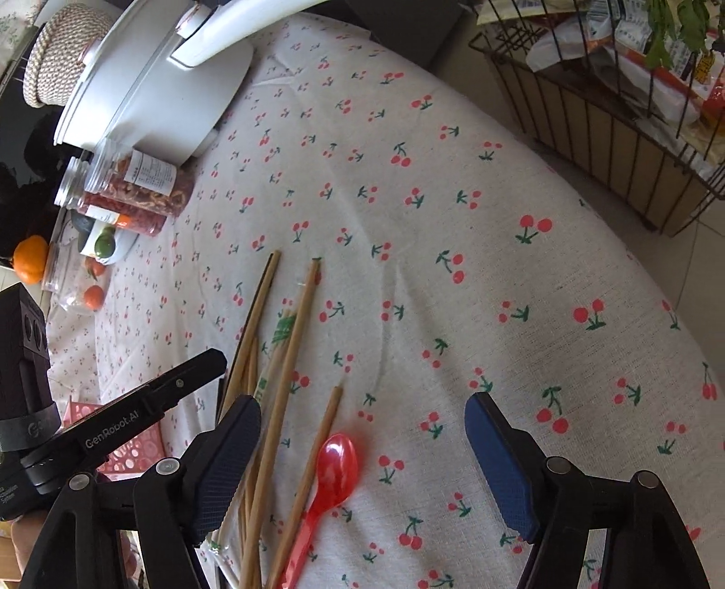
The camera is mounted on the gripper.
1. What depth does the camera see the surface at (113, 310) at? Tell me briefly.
The depth is 41.0 centimeters.
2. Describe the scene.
A black gripper with two jaws reaches over a table covered with a pale, patterned cloth. Several thin sticks and a plastic spoon lie near the left jaw, with jars and a large white container farther back. A wire basket holding packages stands on the tiled floor beside the table.
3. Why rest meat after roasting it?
Resting lets the juices settle back into the meat, so less runs out when it is cut.
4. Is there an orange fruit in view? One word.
Yes
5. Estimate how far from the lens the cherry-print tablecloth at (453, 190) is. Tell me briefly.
Approximately 15.8 centimeters.
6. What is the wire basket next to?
The wire basket is next to the table.
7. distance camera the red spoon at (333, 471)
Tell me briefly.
It's about 15.9 centimeters away.
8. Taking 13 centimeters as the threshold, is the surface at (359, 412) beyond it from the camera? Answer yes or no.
yes
